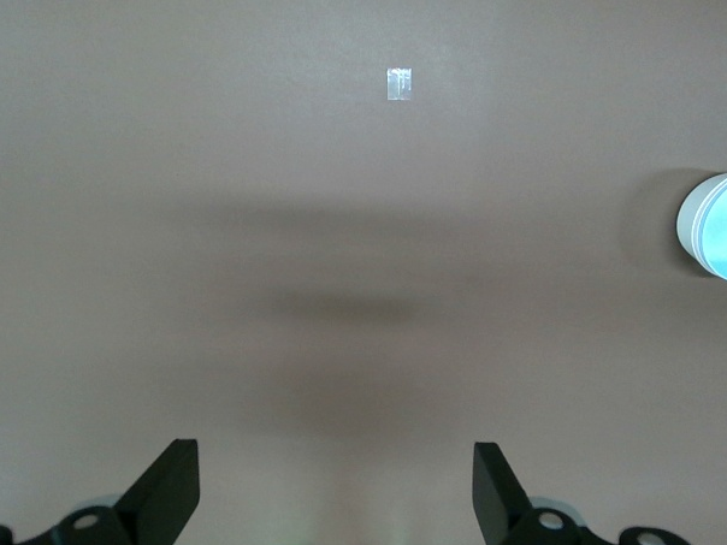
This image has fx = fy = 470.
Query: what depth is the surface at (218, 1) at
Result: 17.7 in
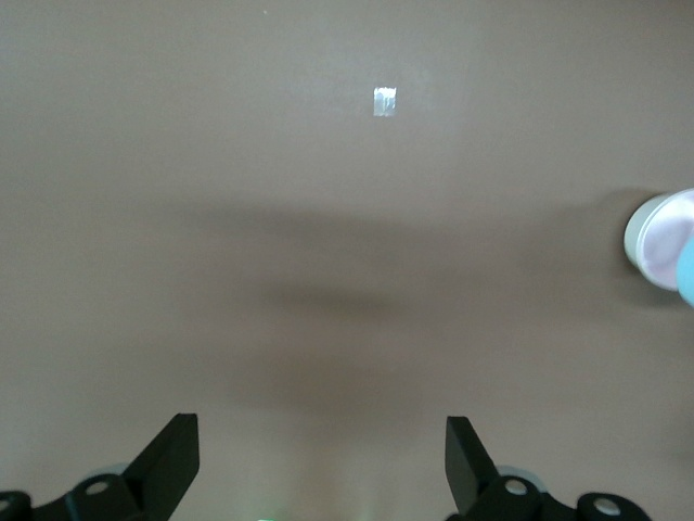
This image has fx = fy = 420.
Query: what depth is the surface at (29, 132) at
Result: 19.4 in
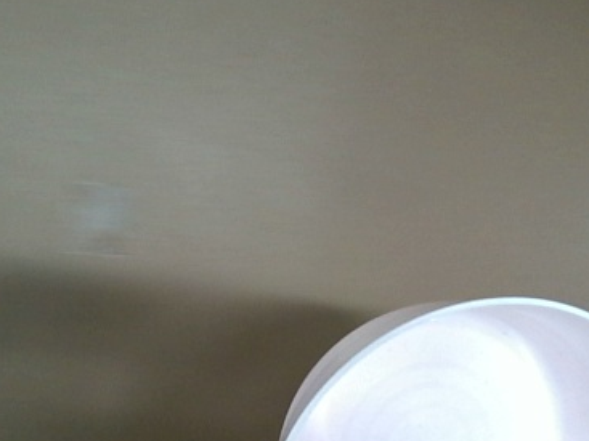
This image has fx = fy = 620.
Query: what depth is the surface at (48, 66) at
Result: 9.7 in
